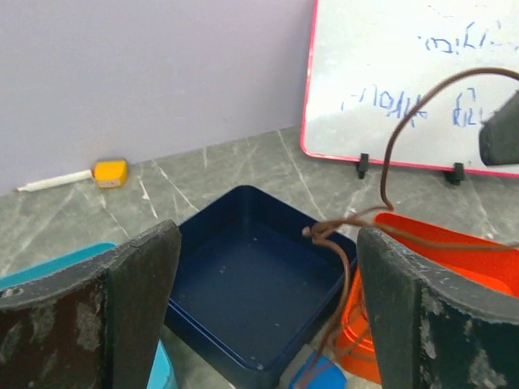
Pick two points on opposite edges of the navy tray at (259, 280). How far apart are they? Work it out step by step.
Real size ≈ 19.3 cm
Edge pixels: (195, 350), (300, 212)
Size in pixels = sqrt((300 - 195)^2 + (350 - 212)^2) = 173 px
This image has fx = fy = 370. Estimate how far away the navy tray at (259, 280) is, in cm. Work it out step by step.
Distance from the camera = focal length * real size / size in pixels = 370 * 19.3 / 173 = 41.3 cm
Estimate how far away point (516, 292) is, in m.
0.423
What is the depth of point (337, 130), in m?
0.607
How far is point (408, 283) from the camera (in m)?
0.090
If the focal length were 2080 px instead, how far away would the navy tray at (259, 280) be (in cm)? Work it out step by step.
Distance from the camera = focal length * real size / size in pixels = 2080 * 19.3 / 173 = 232.0 cm
